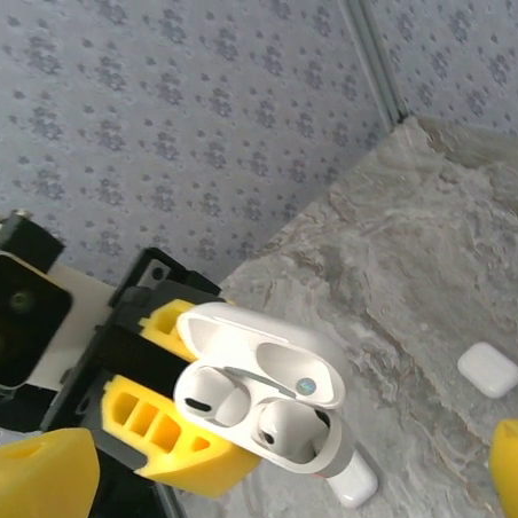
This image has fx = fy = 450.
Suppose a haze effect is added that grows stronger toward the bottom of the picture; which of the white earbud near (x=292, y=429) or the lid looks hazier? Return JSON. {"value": "the white earbud"}
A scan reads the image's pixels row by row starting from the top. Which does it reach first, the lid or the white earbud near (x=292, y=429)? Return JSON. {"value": "the lid"}
